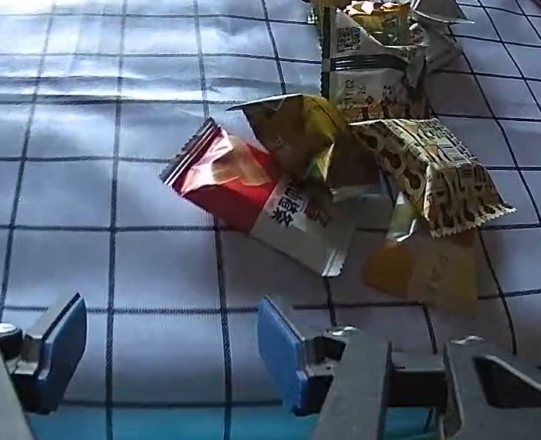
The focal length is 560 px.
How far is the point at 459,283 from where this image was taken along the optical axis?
22.1 cm

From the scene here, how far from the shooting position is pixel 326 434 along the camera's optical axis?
0.071 metres

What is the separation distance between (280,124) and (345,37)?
60 millimetres

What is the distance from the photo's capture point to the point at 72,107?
0.241 metres

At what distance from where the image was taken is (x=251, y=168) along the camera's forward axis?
221 millimetres

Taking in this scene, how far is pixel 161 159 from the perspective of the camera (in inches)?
9.19

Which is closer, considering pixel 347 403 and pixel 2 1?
pixel 347 403

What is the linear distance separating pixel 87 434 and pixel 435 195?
5.86 inches

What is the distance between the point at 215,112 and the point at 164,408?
13.5cm

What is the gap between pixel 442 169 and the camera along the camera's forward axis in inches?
8.17

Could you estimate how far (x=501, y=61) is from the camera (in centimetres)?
32.2

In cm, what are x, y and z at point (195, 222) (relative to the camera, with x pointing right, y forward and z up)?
(-2.9, 21.9, -0.1)

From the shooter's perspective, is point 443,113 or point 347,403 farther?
point 443,113

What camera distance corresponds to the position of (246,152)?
0.227 m

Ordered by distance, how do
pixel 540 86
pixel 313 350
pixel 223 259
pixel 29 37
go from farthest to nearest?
1. pixel 540 86
2. pixel 29 37
3. pixel 223 259
4. pixel 313 350

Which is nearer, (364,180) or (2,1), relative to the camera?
(364,180)

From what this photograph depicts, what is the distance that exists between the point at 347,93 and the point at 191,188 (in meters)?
0.087

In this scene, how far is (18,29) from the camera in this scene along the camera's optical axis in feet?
0.868

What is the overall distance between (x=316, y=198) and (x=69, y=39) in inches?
6.03

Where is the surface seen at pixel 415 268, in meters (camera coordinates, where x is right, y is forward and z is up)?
(0.058, 0.219, -0.020)

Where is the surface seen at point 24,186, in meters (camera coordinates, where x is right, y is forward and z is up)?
(-0.099, 0.212, 0.012)

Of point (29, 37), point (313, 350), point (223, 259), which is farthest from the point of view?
point (29, 37)

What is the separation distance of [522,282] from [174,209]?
15.5cm
